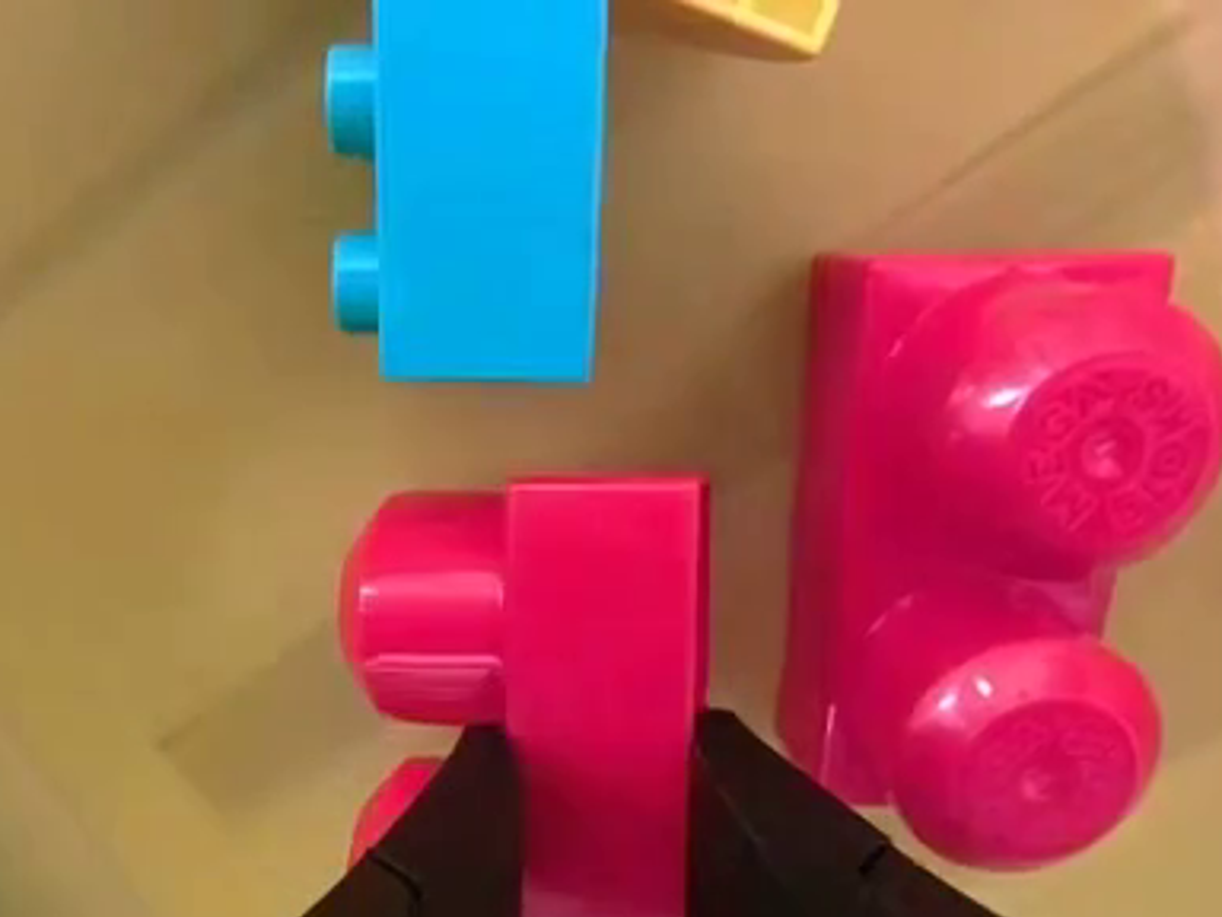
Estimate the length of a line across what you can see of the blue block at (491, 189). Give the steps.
True size ≈ 1.9 cm
Opposite edges: (377, 186), (600, 192)
Apparent size = √((600 - 377)² + (192 - 186)²) = 223 px
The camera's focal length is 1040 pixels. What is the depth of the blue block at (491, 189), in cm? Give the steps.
Distance from the camera = focal length × true size / apparent size = 1040 × 1.9 / 223 = 8.9 cm
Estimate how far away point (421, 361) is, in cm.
9.1
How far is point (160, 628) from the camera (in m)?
0.138
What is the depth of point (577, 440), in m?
0.127
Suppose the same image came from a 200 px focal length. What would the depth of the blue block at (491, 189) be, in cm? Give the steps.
Distance from the camera = focal length × true size / apparent size = 200 × 1.9 / 223 = 1.7 cm
